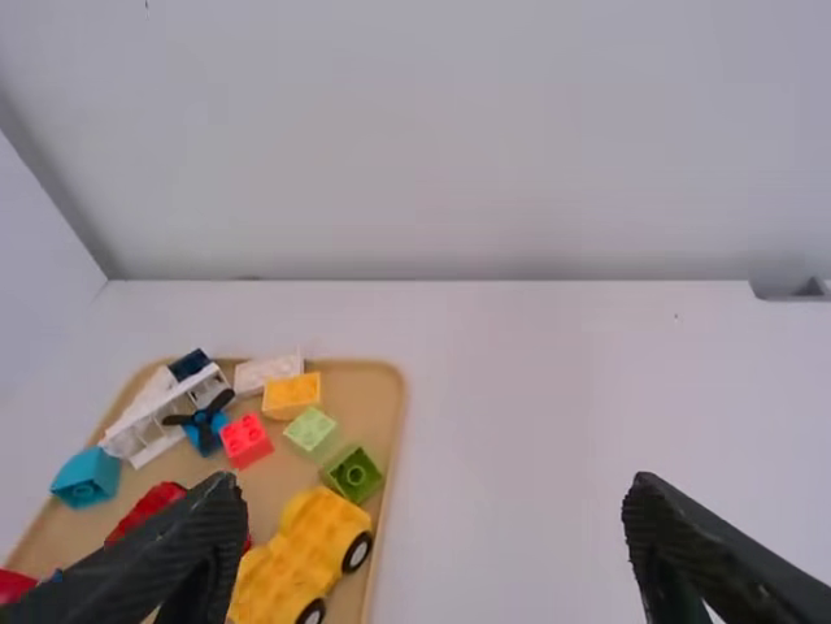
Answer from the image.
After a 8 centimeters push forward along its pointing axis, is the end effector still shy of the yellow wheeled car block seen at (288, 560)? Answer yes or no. Yes
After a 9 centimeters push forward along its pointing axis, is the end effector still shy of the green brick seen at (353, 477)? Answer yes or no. Yes
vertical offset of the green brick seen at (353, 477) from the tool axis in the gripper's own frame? Move the gripper 20.1 centimeters down.
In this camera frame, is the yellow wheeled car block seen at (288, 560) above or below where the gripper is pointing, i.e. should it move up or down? Looks like down.
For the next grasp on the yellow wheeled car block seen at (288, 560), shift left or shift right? Going by the photo, left.
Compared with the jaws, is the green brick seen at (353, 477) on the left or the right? For the green brick seen at (353, 477), it's left.
